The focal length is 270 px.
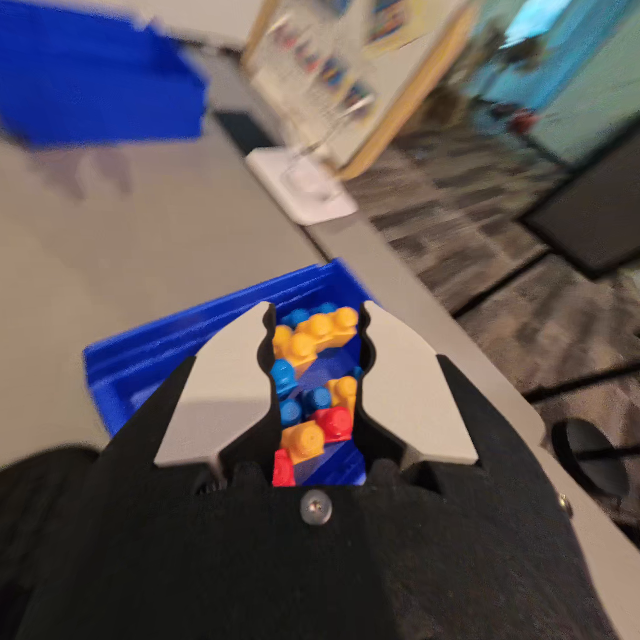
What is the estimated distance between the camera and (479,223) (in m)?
2.583

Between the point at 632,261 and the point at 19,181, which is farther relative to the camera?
the point at 632,261

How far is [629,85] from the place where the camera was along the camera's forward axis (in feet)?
13.433

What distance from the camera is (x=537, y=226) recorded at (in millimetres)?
650

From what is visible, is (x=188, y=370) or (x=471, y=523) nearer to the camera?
(x=471, y=523)

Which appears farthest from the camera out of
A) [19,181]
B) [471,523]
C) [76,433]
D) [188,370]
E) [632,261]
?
[632,261]

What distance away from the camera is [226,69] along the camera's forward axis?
2.440ft

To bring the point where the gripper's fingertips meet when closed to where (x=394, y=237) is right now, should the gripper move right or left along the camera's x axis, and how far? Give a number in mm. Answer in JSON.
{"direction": "right", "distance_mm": 537}

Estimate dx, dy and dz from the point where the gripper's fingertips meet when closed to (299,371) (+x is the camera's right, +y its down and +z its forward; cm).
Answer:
(-2.3, 6.7, 16.6)

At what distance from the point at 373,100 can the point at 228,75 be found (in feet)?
2.016

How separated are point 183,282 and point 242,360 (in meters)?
0.338

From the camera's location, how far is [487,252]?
2330 mm

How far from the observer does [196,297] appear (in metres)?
0.373

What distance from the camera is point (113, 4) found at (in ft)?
6.472

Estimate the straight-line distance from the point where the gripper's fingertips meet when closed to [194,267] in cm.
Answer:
31.9

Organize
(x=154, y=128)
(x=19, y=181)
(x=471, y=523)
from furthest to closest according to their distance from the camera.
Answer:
(x=154, y=128)
(x=19, y=181)
(x=471, y=523)

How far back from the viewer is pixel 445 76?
12.946 ft

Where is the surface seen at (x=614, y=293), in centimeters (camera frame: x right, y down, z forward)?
(311.6, -28.4, 284.4)

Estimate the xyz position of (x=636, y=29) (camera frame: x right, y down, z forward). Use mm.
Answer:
(4557, -4178, 3866)

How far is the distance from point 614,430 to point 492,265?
1.332 metres

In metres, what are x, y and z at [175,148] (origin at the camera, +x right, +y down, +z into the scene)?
(-0.276, -0.328, 0.512)

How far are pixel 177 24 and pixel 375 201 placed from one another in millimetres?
2258

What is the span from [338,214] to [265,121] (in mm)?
337

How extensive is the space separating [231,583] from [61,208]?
20.24 inches

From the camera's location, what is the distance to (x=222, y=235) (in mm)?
445

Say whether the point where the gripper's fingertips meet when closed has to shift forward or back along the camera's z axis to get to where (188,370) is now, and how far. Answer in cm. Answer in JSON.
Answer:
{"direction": "back", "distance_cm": 5.8}

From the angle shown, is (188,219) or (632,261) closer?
(188,219)
